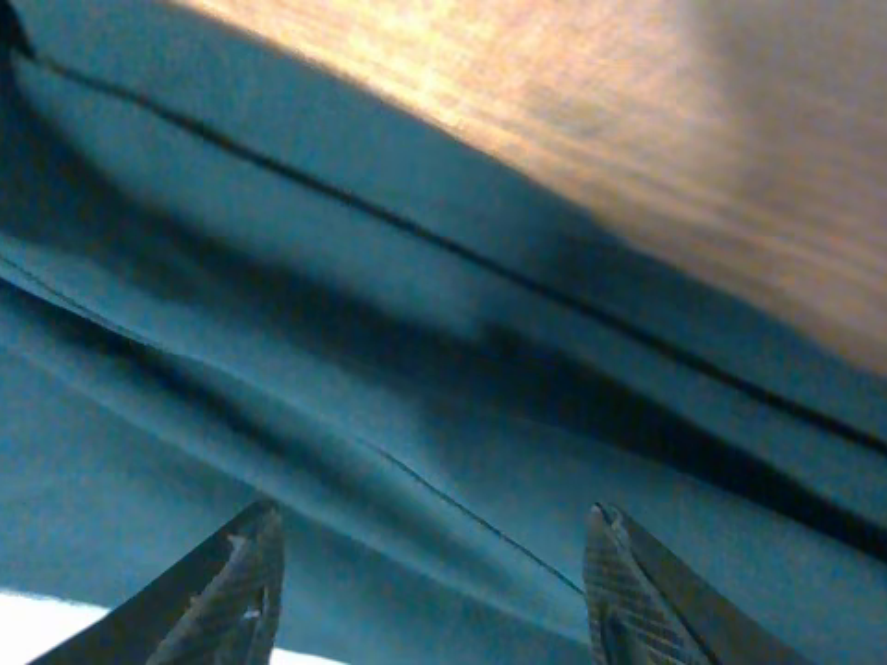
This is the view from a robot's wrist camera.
Prompt: Estimate how far from the lens the dark cloth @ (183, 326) is. I need it in cm.
Response: 18.8

Prompt: does the gripper need to shift right to line up with the dark cloth
Response: No.

